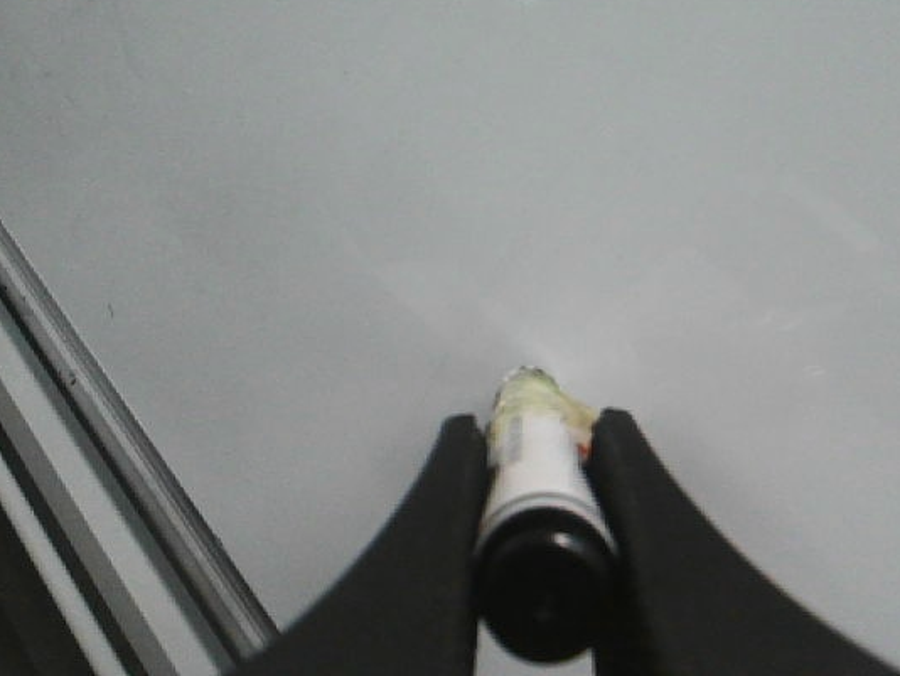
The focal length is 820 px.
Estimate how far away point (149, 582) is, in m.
0.325
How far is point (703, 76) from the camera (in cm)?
18.8
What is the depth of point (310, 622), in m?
0.068
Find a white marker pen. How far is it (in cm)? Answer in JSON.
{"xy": [545, 548], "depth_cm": 8.0}
